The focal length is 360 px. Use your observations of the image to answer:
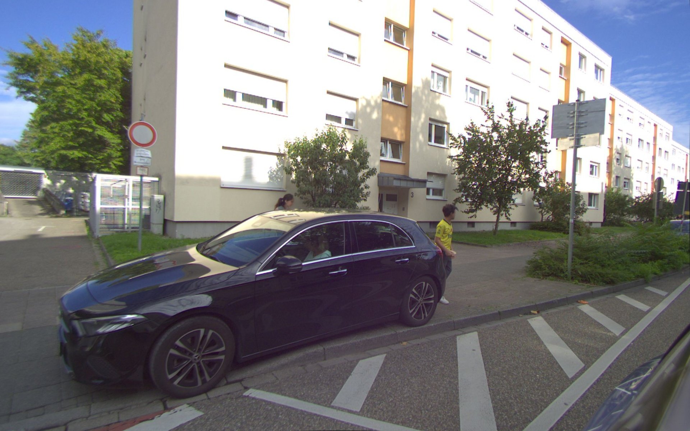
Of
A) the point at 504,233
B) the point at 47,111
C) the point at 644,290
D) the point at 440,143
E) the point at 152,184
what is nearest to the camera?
the point at 644,290

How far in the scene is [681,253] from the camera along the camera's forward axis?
10.5 m

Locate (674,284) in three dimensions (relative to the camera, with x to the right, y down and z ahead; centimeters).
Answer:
(751, 159, 803)

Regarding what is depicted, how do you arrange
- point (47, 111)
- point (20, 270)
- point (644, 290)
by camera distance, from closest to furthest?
point (20, 270) < point (644, 290) < point (47, 111)

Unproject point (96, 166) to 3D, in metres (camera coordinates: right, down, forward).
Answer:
(-14.76, -2.64, 21.60)

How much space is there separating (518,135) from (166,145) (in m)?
15.0

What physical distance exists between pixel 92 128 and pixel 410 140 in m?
19.3

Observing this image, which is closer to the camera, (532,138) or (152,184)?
(152,184)

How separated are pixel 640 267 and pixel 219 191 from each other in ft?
40.3

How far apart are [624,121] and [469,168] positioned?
1484 inches

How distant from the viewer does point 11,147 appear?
58598 mm

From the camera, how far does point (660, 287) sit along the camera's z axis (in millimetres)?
7740

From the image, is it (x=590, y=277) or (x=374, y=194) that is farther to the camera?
(x=374, y=194)

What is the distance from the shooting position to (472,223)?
2160 centimetres

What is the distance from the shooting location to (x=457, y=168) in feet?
65.5

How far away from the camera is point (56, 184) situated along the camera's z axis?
3418 cm

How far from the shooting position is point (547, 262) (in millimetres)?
8287

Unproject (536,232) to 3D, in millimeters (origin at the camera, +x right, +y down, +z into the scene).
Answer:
(11051, 1151, 20114)

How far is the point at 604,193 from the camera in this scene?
3319 centimetres

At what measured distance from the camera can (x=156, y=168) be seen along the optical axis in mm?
14282

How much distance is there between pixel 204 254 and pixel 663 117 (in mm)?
70000

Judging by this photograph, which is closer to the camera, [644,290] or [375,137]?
[644,290]

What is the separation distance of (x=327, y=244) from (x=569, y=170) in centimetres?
3092
